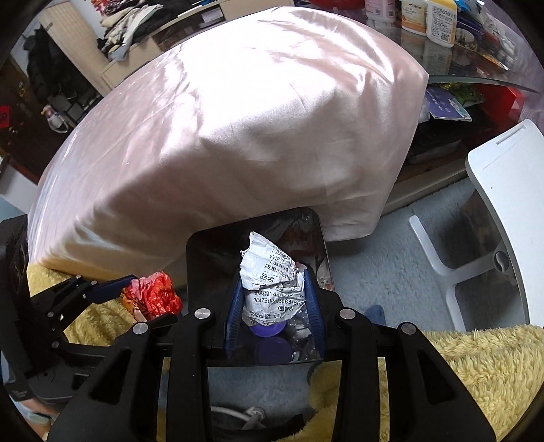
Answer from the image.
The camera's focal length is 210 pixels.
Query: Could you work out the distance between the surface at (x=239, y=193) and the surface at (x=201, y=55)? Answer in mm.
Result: 262 mm
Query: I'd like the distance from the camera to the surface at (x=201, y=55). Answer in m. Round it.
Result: 0.25 m
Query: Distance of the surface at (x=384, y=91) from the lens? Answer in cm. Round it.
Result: 13 cm
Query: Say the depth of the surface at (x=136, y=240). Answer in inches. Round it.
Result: 9 in
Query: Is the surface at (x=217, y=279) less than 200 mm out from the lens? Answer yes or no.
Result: No
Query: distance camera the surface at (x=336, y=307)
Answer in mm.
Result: 80 mm
